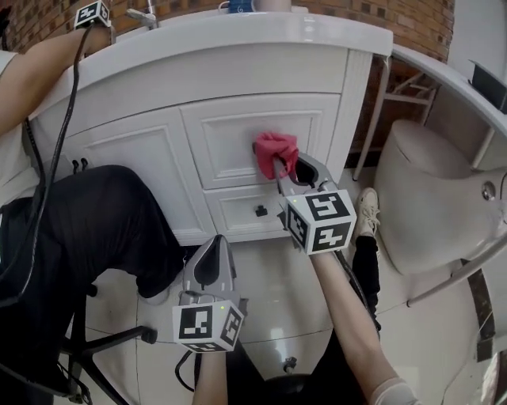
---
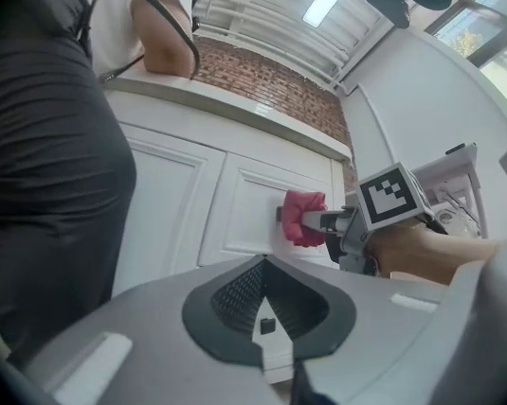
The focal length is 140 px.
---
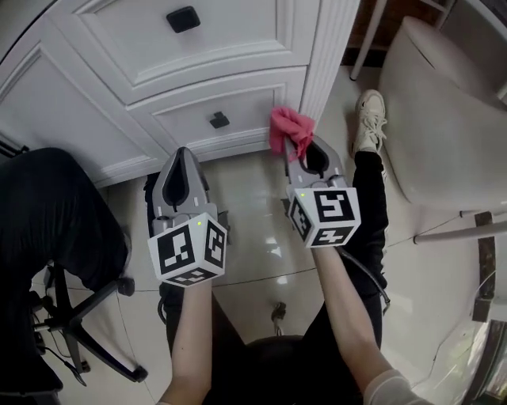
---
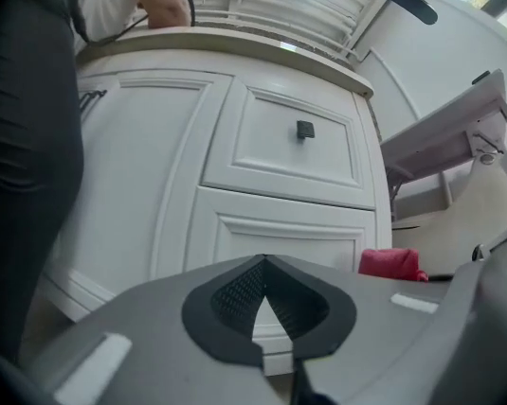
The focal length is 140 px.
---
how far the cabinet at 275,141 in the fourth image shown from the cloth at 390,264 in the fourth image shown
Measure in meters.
0.229 m.
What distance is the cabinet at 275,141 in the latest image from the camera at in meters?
0.204 m.
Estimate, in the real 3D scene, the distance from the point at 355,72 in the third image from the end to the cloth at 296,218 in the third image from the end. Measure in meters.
2.465 m.
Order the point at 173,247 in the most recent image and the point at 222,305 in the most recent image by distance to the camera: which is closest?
The point at 222,305 in the most recent image.
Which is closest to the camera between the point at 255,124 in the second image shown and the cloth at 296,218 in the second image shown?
The cloth at 296,218 in the second image shown.
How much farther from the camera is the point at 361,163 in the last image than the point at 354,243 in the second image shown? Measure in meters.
0.078 m.
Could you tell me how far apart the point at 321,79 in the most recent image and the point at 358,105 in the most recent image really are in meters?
0.113 m.
